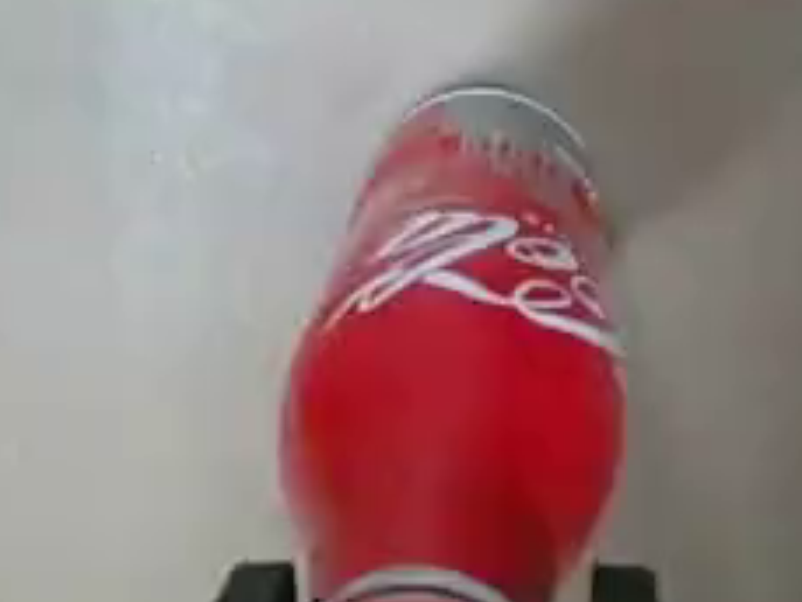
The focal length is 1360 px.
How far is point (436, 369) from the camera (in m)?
0.181
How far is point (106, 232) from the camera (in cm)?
31.8
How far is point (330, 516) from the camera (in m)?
0.166
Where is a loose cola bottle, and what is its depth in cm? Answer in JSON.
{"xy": [450, 407], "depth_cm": 17.5}
